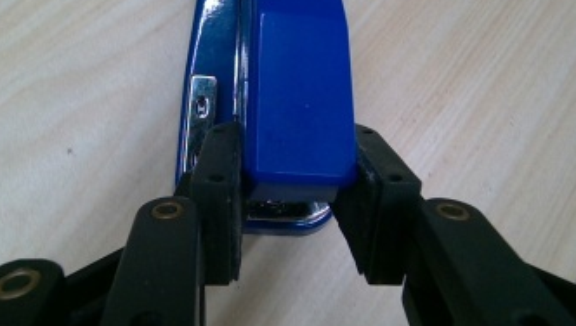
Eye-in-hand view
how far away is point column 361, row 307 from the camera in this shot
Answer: 13.6 cm
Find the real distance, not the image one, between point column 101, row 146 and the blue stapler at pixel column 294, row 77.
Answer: 7.7 cm
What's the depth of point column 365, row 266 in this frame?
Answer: 8.5 cm
